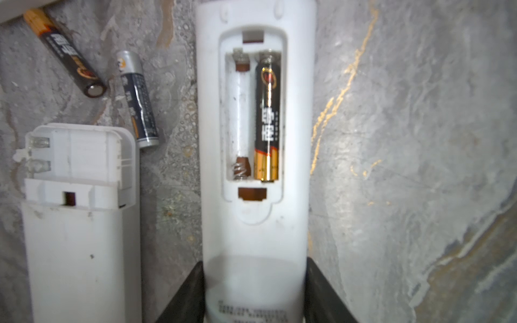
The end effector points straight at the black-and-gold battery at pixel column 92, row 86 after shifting 8 cm left and 8 cm up.
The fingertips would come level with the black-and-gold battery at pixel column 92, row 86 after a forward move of 4 cm.
